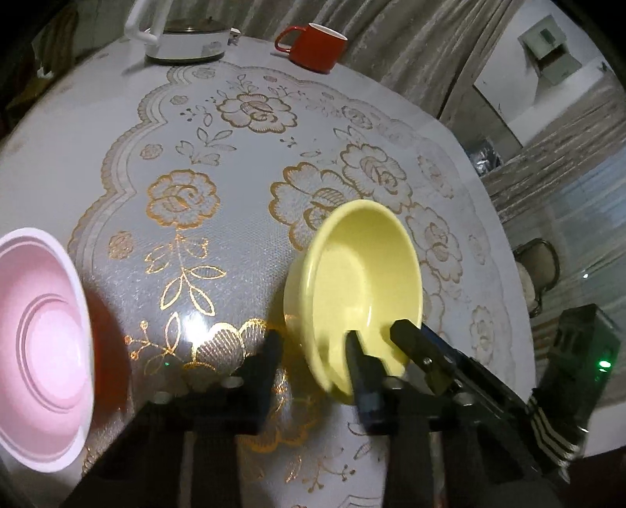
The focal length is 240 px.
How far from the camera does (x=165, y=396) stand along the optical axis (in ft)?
0.222

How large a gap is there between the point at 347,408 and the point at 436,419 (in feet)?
0.341

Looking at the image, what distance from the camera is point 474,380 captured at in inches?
5.48

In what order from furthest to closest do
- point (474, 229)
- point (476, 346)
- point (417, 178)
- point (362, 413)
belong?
1. point (474, 229)
2. point (417, 178)
3. point (476, 346)
4. point (362, 413)

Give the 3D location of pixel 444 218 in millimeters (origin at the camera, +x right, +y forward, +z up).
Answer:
(195, 307, 80)

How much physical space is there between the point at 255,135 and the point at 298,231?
0.113 meters

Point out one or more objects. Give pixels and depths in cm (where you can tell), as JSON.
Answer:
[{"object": "yellow bowl", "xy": [364, 274], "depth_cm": 17.3}, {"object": "table", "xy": [117, 117]}, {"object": "white kettle", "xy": [184, 39]}, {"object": "pink bowl", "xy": [39, 344]}, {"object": "red mug", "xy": [317, 47]}]

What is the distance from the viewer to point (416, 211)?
276 millimetres

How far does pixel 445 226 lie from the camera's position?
30.0 centimetres

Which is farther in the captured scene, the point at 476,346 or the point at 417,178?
the point at 417,178

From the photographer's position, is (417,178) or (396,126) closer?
(417,178)

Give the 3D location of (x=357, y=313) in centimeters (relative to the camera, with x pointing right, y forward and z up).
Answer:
(3.4, 17.0, -3.0)

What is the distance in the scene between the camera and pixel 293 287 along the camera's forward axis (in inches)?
4.60

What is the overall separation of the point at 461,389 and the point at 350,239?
0.117 metres

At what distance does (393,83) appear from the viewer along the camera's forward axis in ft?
3.809

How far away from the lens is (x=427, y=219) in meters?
0.281

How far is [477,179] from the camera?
501 millimetres

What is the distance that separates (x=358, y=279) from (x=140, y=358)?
0.155m
